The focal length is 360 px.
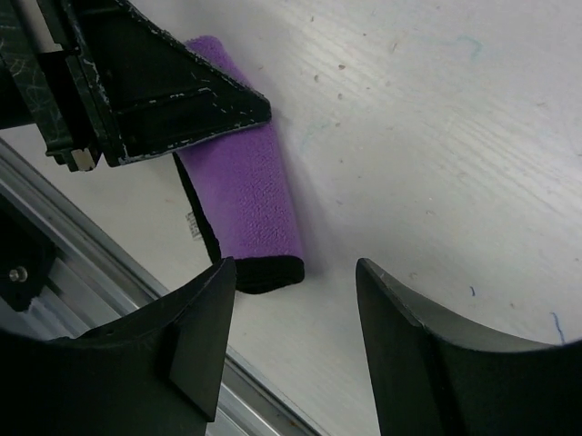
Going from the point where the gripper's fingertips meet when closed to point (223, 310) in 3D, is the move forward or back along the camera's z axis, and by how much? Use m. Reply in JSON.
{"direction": "back", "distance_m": 0.025}

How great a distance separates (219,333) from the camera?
0.118 m

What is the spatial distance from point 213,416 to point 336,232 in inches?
4.87

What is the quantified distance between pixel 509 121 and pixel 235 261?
0.154 m

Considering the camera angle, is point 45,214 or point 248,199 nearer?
point 248,199

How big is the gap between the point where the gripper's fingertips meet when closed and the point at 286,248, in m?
0.042

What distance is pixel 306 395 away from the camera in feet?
0.749

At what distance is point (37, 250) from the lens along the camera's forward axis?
28.3 cm

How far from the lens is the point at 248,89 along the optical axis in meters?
0.188

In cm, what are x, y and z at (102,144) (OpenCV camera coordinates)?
(-8.9, -3.6, 16.0)

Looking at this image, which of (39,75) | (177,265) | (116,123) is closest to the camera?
(39,75)

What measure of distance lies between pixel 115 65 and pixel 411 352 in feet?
0.545

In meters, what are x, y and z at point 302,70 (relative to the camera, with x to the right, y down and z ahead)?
(0.002, -0.089, 0.208)

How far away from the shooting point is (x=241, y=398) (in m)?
0.244

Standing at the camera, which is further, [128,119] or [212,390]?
[128,119]

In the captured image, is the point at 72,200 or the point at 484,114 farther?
the point at 72,200

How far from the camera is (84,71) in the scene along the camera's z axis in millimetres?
147

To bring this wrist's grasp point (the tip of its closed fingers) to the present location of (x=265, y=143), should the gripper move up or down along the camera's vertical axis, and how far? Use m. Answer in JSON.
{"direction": "up", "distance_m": 0.064}

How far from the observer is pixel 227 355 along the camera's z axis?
0.805ft

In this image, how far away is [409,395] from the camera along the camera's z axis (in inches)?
3.08

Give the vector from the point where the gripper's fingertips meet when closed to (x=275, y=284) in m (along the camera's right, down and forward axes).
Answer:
(-0.012, 0.016, 0.051)

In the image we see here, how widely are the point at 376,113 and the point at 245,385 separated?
19.4 cm

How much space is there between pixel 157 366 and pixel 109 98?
0.461 ft

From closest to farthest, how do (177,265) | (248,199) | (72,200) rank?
(248,199) → (177,265) → (72,200)

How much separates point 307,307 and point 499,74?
0.163m

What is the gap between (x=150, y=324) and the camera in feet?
0.257

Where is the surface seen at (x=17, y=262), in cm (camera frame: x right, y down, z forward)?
(-23.3, 3.3, 29.3)
